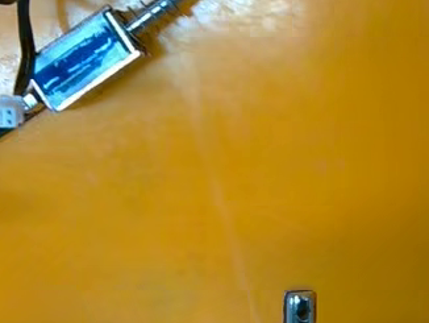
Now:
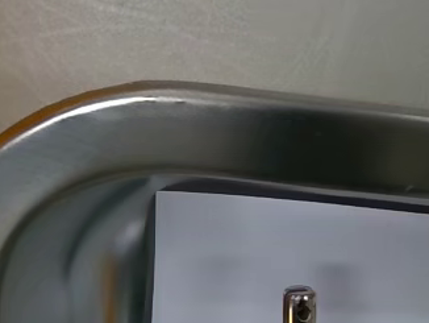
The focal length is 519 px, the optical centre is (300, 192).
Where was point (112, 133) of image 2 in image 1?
out of view
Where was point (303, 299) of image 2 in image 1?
moved
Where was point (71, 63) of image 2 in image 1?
out of view
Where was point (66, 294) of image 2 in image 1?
out of view
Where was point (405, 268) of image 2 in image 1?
out of view
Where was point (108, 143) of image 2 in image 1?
out of view
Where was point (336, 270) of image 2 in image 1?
out of view
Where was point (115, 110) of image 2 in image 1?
out of view
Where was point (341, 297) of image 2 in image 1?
out of view
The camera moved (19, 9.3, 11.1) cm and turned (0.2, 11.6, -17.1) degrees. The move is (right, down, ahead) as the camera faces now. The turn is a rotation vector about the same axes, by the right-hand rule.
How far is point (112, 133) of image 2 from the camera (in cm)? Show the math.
Match in image 1: out of view, so can't triangulate
Depth by eye ≈ 6.8 cm
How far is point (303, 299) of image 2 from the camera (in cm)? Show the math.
Match in image 1: it moved, so can't triangulate
Depth by eye ≈ 9.3 cm
